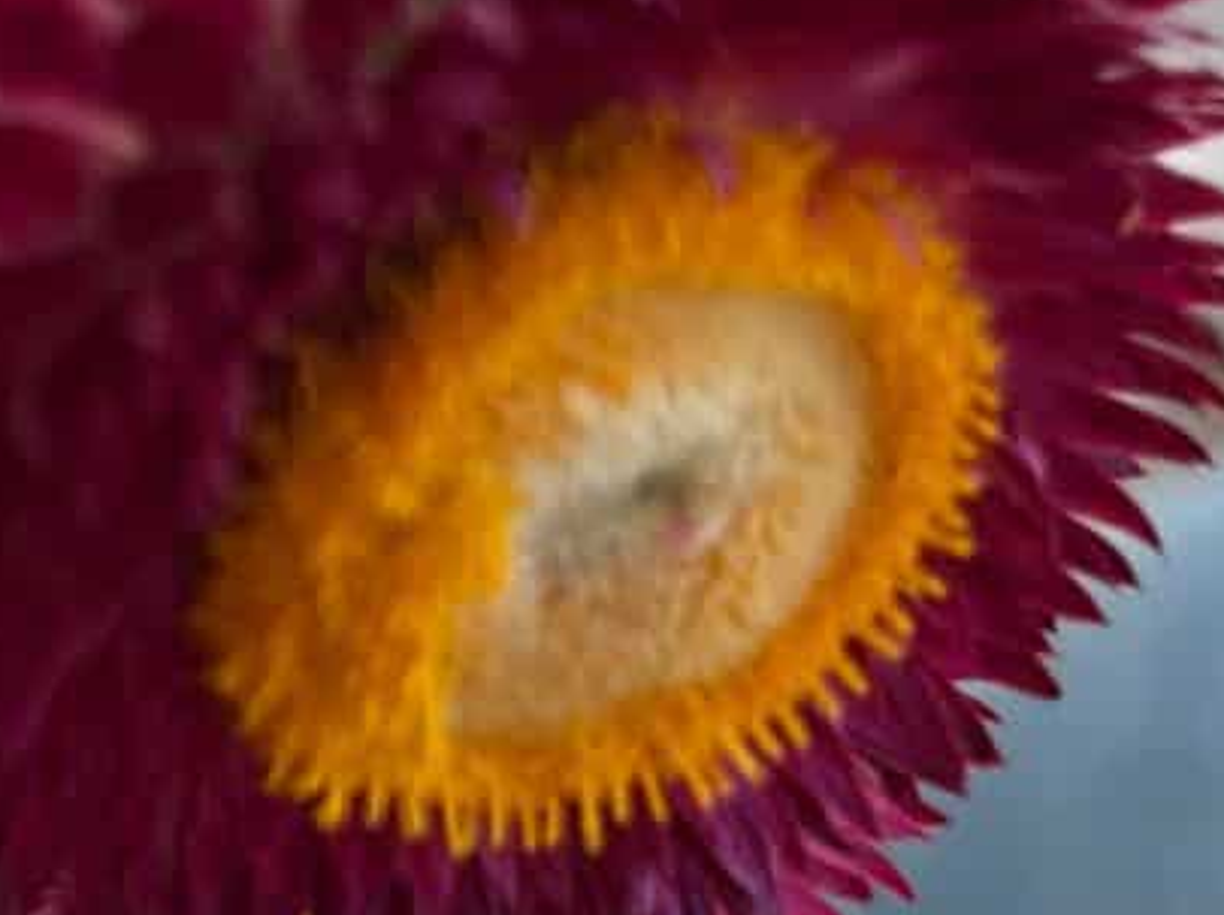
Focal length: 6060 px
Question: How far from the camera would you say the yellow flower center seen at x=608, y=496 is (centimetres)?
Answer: 20.9

